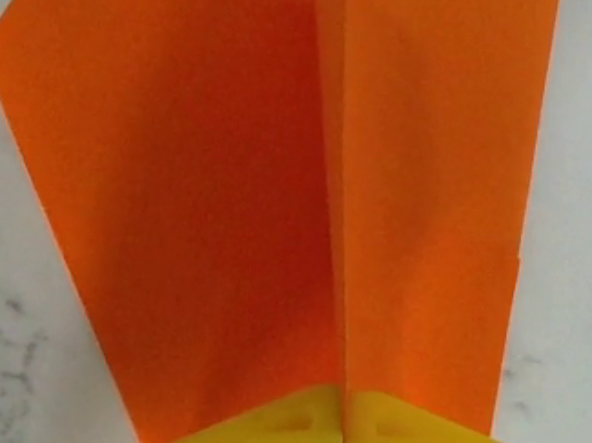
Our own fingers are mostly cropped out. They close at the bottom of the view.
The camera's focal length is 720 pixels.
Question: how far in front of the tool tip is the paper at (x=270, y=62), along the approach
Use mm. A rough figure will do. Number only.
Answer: 55

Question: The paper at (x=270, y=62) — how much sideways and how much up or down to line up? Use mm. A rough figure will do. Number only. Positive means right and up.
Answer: [-14, +32]

